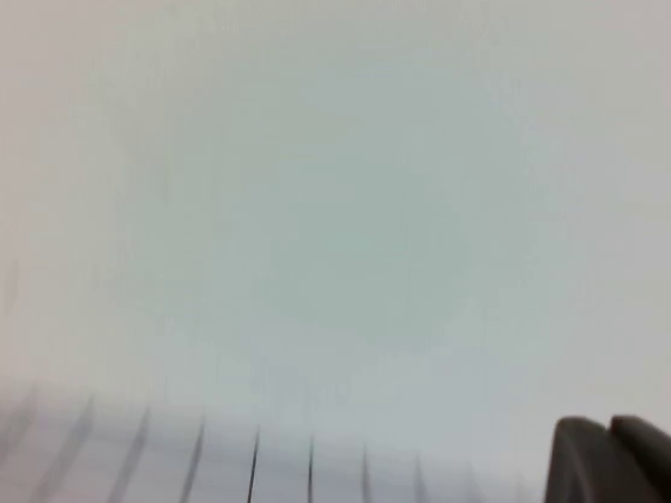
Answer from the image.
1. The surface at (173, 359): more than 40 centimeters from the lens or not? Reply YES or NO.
YES.
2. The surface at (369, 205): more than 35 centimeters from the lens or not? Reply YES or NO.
YES.
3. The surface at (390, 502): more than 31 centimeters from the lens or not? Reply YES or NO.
YES.
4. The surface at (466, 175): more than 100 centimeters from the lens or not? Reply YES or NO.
NO.
